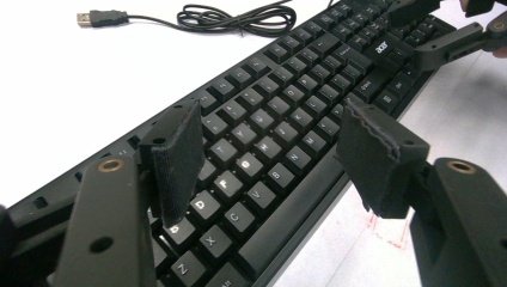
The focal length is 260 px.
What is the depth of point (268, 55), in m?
0.230
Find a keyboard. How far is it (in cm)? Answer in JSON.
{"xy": [273, 179], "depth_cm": 16.5}
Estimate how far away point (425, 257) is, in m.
0.069
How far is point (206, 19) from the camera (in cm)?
27.2
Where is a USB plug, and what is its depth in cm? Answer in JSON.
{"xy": [96, 19], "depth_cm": 24.9}
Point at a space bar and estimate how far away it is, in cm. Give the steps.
Position in the image: (260, 250)
Edges: (282, 202), (303, 220)
Size in pixels = √((303 - 282)² + (220 - 202)²) = 28 px
Actual size ≈ 1.6 cm
Depth = focal length × actual size / size in pixels = 260 × 1.6 / 28 = 14.9 cm
